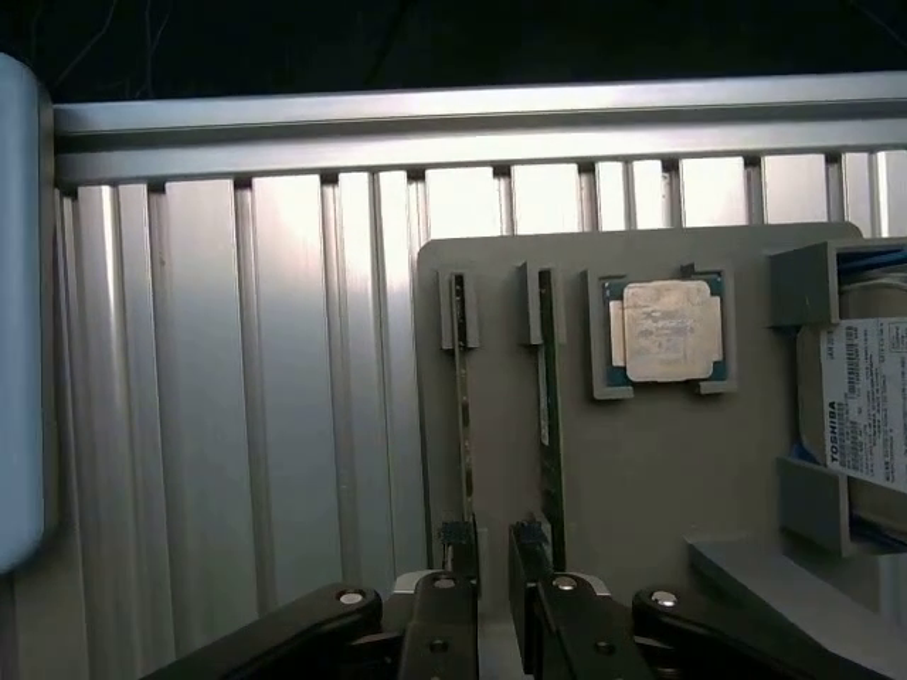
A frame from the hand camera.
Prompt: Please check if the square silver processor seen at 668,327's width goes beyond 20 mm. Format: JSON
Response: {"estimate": true}

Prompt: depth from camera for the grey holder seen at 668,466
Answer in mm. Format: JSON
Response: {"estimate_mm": 254}

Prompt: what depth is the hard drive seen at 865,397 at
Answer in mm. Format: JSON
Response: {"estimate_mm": 209}

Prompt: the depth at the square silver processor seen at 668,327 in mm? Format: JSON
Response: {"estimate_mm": 240}

